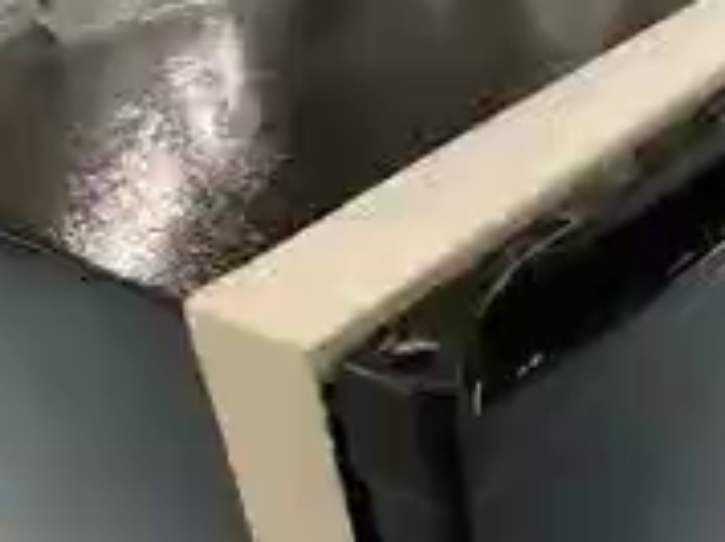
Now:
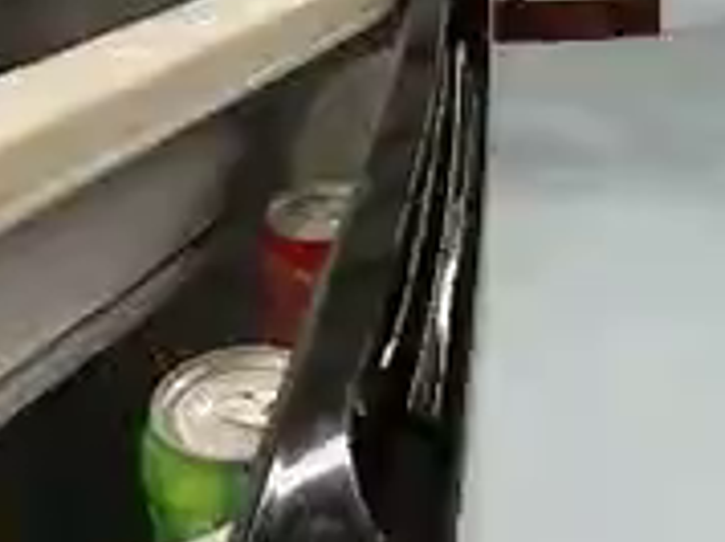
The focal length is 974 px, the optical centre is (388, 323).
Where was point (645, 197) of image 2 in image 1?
out of view
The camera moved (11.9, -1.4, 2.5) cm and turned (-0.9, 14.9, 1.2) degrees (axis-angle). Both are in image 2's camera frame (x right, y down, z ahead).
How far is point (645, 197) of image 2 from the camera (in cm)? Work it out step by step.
In image 1: out of view, so can't triangulate
Depth ~ 212.0 cm
